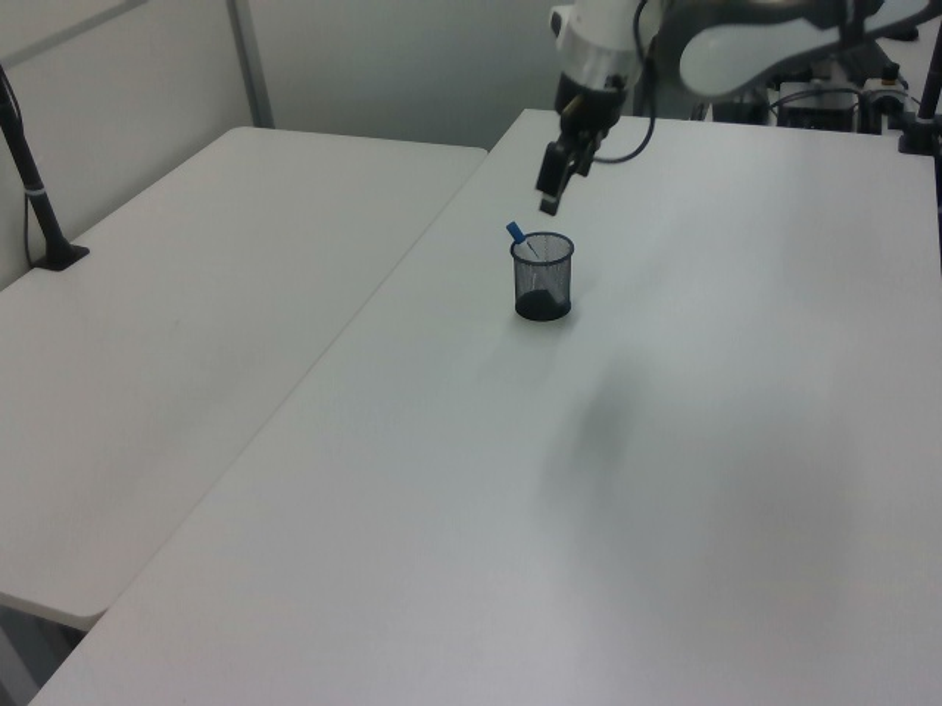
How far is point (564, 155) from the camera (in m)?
0.96
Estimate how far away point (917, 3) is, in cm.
75.2
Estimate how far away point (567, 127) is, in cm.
97.2
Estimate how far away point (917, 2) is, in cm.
75.1
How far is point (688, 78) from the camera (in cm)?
80.2
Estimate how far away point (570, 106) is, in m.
0.95
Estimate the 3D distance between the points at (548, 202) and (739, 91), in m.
0.27
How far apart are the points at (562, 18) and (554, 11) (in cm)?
3.1
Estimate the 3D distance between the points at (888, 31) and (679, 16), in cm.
17.8
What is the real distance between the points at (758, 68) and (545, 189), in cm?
27.5
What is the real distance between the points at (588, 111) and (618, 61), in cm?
6.9
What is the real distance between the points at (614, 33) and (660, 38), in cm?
7.8
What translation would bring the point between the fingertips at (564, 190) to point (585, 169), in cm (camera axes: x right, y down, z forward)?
2.7, -2.9, 1.9
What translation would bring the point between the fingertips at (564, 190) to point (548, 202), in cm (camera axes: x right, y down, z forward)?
-2.4, 2.3, -5.1
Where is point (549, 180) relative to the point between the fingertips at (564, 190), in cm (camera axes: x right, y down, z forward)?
-2.4, 0.1, -7.2
